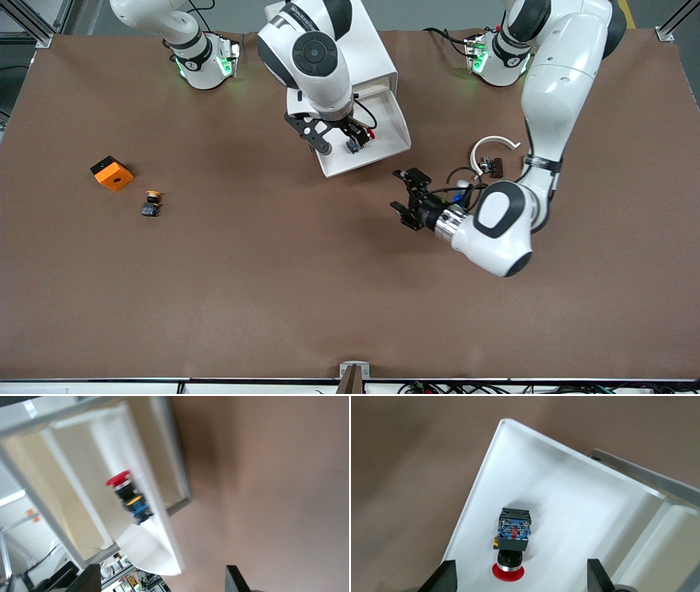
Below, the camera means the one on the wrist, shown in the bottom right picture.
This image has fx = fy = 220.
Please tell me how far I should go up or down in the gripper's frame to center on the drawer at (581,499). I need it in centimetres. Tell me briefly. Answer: Just 2.7 centimetres up.
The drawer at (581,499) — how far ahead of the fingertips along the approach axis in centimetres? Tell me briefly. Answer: 10.6 centimetres in the pointing direction.
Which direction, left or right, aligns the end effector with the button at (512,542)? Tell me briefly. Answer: Left, no doubt.
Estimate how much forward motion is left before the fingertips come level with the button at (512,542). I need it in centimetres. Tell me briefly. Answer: 7.5 centimetres more.
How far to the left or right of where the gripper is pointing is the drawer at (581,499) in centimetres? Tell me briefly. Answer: I'd say 6.6 centimetres right.
